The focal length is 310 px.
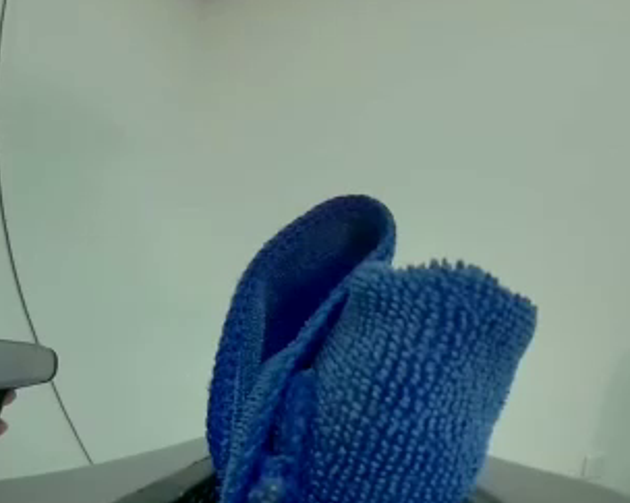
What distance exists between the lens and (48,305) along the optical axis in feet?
1.746

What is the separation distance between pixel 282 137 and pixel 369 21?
54.3 cm

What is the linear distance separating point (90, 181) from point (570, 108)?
1407 millimetres

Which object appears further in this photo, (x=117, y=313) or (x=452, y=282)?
(x=117, y=313)

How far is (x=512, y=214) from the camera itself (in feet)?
2.828

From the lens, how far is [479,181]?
0.896 m

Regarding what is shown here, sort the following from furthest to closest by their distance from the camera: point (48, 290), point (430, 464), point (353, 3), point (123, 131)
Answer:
point (353, 3), point (123, 131), point (48, 290), point (430, 464)

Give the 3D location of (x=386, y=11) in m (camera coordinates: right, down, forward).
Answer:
(0.261, -0.890, 1.005)

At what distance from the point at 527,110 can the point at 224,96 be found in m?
1.094

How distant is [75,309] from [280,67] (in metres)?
1.063

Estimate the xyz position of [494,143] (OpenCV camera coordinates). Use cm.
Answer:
(55.5, -34.4, 88.7)

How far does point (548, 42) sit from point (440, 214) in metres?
0.741

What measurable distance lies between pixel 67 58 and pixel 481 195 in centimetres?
121.5

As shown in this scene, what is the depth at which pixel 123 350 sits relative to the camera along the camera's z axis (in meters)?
0.687

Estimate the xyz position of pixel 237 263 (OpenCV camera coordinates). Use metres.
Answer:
(-0.285, 0.044, 1.128)

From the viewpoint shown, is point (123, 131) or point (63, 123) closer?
point (63, 123)

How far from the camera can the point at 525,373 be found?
0.819 meters

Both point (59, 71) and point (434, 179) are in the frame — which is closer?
point (59, 71)

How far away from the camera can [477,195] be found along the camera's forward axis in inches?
35.24

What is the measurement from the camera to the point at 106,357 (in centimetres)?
63.7

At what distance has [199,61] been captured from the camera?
1.237m

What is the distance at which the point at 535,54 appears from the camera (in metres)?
0.846

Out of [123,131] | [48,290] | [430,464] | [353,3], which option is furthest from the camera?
[353,3]
